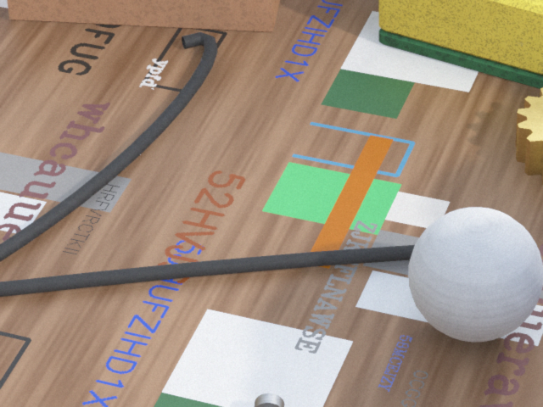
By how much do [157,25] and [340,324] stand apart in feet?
0.604

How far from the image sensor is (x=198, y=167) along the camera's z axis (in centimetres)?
72.5

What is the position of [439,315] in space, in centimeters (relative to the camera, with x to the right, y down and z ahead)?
(5.2, 3.5, 63.2)

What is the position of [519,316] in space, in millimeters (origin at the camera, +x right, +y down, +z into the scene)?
(78, 35, 632)

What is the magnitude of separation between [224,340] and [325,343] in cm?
3.3

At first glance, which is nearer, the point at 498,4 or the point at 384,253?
the point at 384,253

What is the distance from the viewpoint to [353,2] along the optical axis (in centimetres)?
80.3

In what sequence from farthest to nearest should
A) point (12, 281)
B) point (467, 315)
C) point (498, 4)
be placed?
point (498, 4) → point (12, 281) → point (467, 315)

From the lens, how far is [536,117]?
2.349 ft

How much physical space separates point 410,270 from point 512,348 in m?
0.042

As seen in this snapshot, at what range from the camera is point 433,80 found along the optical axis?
0.760 meters

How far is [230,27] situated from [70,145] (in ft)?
0.295

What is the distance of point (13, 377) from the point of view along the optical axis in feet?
2.117

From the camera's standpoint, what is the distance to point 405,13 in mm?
764

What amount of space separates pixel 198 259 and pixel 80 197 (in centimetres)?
5.1

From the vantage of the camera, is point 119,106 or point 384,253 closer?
point 384,253

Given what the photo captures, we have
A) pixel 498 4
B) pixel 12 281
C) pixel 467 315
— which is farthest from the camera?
pixel 498 4

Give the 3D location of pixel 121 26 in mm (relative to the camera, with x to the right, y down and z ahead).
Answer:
(-59, -69, 794)

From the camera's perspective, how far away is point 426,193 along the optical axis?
70.9cm

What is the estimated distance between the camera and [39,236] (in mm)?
698

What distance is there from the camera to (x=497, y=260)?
24.56 inches

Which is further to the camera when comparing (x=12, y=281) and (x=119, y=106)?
(x=119, y=106)

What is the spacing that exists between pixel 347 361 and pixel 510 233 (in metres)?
0.067
